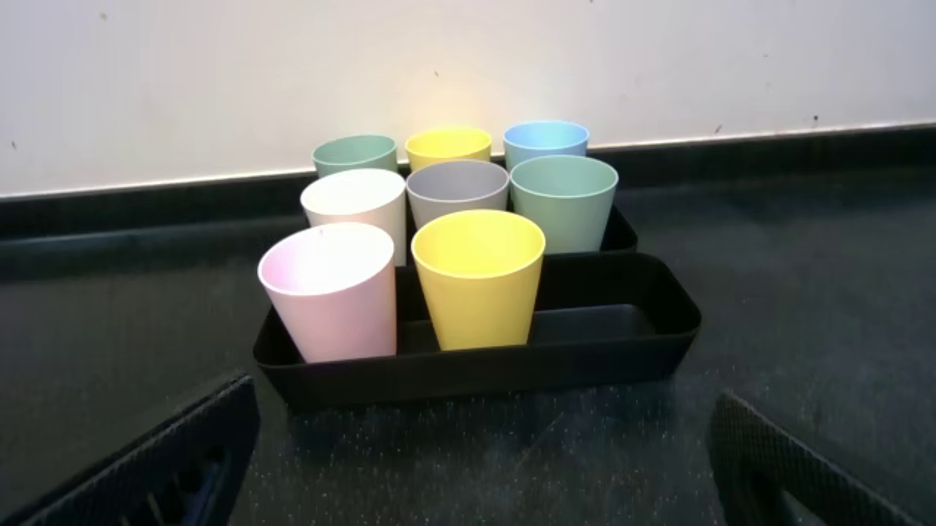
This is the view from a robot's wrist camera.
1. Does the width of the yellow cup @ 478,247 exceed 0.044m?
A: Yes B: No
A
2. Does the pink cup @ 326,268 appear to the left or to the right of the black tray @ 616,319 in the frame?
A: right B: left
B
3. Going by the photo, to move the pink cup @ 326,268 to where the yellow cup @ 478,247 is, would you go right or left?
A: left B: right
B
